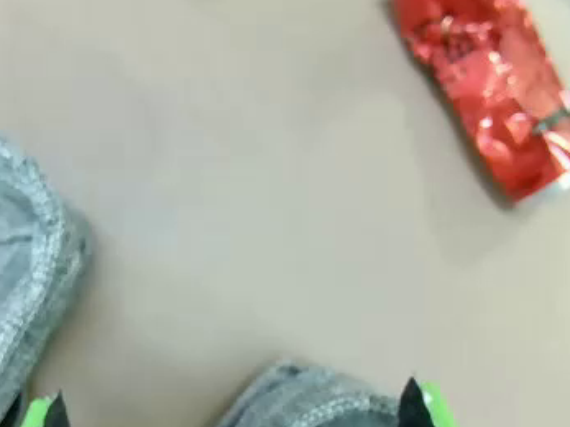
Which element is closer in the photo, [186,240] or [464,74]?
[186,240]

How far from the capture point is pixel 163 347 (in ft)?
0.783

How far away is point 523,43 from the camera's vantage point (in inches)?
10.27

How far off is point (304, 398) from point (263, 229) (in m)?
0.091

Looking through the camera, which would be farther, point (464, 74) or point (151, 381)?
point (464, 74)

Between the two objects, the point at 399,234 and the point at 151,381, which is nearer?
the point at 151,381

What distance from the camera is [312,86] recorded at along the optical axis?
0.277 metres

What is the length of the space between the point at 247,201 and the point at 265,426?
0.357 ft

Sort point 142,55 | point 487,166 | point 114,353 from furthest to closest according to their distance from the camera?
point 487,166 → point 142,55 → point 114,353

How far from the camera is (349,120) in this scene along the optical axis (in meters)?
0.278

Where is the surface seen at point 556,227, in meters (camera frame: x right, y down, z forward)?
(0.144, 0.006, 0.298)

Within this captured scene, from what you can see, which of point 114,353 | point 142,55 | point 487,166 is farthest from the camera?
point 487,166

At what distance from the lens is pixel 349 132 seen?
0.908 ft

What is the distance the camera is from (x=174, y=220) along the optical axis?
25.0cm

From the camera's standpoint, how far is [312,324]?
0.840 ft

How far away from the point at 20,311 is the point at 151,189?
0.104 metres

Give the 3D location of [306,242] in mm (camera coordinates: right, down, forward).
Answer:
(9, 12, 262)

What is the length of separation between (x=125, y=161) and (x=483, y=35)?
0.173m

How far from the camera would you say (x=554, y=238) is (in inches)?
11.66

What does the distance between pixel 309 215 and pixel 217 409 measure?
0.092 m

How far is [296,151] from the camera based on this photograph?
269mm

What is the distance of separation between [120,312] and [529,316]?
0.197 meters

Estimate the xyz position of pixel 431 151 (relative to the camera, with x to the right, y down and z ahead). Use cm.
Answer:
(7.1, -3.0, 28.6)
